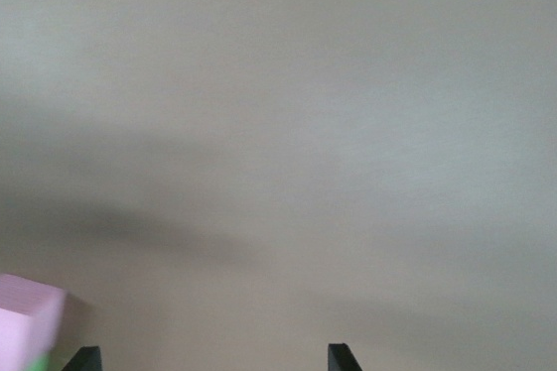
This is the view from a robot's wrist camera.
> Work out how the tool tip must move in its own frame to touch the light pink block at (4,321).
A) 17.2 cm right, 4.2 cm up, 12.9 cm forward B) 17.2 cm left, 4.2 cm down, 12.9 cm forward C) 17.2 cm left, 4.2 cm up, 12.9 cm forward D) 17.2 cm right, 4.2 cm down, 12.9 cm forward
B
